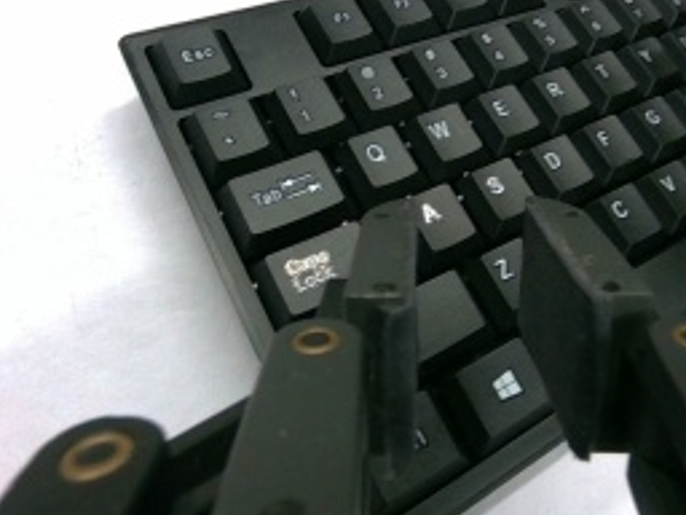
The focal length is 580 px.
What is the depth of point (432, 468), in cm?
11.0
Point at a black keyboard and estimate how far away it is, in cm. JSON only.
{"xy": [641, 71], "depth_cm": 17.4}
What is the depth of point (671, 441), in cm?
6.2
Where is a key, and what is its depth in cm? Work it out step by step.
Pixel: (282, 202)
Edges: (230, 224), (335, 183)
Size in the image = sqrt((335 - 230)**2 + (224 - 183)**2) = 113 px
Physical size ~ 2.4 cm
Distance = focal length * physical size / size in the image = 580 * 2.4 / 113 = 12.3 cm
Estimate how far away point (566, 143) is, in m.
0.152
